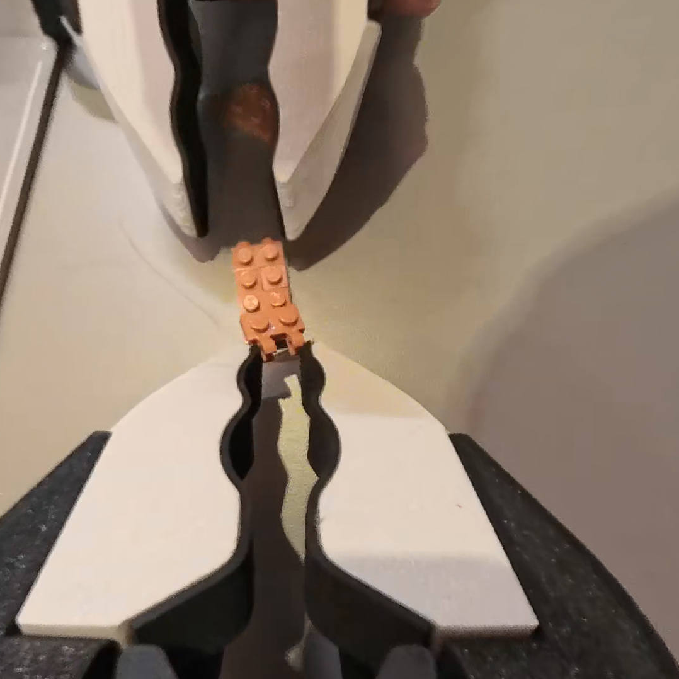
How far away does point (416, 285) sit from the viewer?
16.7 centimetres

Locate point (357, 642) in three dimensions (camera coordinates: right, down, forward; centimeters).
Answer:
(0.2, 4.3, 6.7)

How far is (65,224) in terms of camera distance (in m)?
0.167

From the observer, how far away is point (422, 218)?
0.175 meters

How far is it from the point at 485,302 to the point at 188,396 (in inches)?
4.02

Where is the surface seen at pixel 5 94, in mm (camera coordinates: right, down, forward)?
(-122, -87, 181)

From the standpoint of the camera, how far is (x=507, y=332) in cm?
16.3

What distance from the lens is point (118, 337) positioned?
0.155m

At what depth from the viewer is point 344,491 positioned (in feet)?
0.262

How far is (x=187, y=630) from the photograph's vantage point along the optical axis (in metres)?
0.062

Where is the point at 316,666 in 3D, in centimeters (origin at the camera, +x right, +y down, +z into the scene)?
(-0.7, 8.8, 12.7)

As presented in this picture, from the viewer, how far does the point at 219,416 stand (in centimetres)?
9.5

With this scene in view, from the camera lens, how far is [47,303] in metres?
0.157

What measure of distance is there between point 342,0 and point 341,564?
12.0 centimetres
